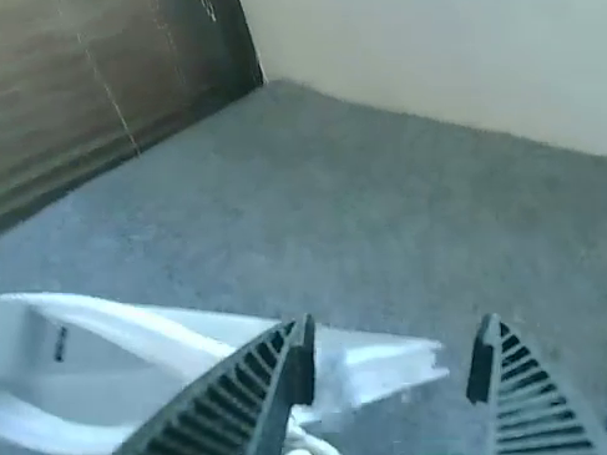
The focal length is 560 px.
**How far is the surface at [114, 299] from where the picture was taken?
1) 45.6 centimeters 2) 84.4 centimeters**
1

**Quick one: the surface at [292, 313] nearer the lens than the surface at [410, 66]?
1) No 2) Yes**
2

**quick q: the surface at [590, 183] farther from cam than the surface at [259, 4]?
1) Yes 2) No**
2

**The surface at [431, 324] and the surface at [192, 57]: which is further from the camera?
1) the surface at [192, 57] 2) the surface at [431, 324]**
1

